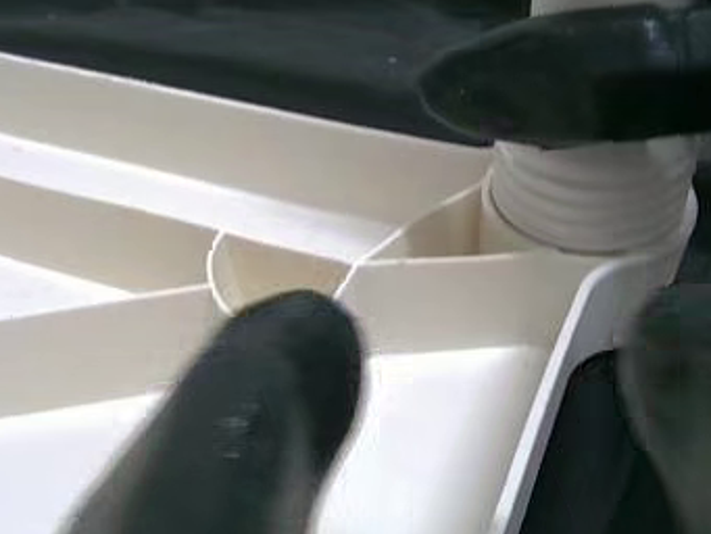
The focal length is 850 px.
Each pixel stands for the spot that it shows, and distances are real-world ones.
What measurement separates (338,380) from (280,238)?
15.9 centimetres

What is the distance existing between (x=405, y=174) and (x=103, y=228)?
0.09 m

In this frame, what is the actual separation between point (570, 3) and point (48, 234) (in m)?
0.18

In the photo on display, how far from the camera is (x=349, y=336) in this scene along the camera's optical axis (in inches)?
3.86

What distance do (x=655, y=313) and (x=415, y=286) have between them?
12.0cm

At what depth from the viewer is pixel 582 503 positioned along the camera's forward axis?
0.19 metres

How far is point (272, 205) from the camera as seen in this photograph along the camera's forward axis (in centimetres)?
25.8

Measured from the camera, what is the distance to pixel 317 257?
0.755 feet

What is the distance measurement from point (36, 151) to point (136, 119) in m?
0.04

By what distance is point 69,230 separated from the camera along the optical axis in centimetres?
26.6

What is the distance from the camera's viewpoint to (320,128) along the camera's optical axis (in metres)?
0.26

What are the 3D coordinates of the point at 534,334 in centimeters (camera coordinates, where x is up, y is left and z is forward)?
(-1.7, -4.5, 21.0)

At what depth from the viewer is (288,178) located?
260 millimetres

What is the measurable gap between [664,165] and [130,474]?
148 mm

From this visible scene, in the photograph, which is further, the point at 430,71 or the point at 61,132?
the point at 61,132

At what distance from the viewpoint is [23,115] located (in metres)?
0.29

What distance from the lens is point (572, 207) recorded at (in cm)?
19.1

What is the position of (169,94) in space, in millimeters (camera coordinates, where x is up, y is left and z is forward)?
(53, 56, 265)

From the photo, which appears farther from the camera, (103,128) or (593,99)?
(103,128)

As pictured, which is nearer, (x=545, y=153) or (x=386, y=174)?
(x=545, y=153)

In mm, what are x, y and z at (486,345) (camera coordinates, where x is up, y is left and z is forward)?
(-19, -33, 210)
